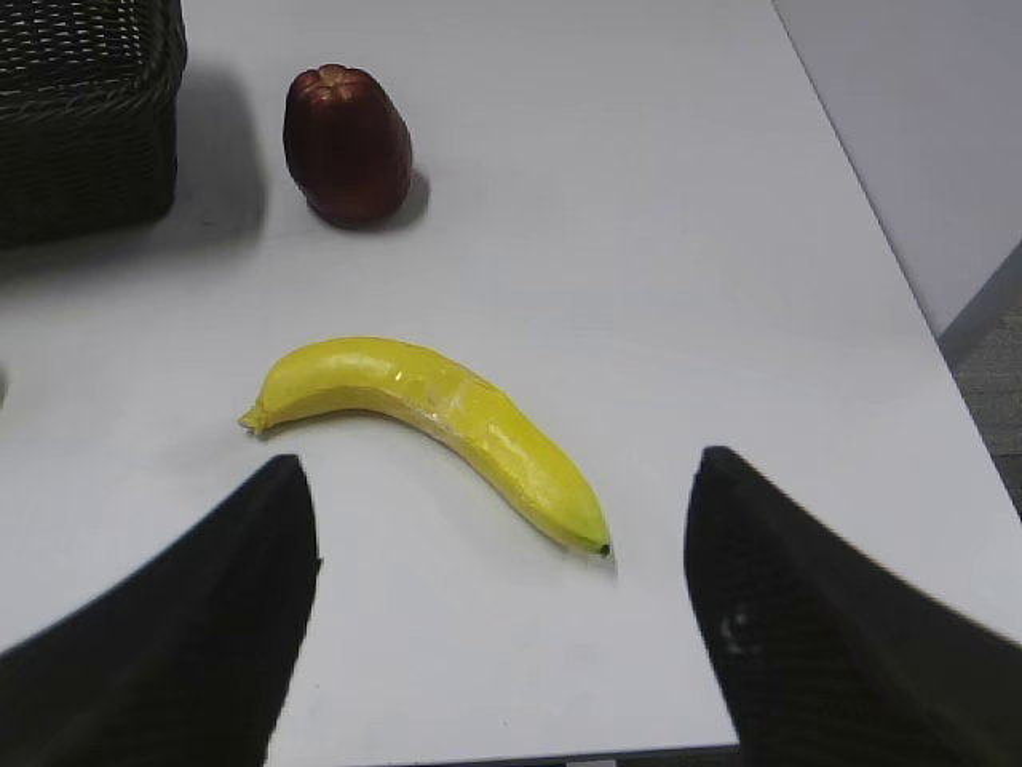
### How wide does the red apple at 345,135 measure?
~6.7 cm.

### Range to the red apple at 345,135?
~40.3 cm.

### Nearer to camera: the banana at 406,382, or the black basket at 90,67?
The banana.

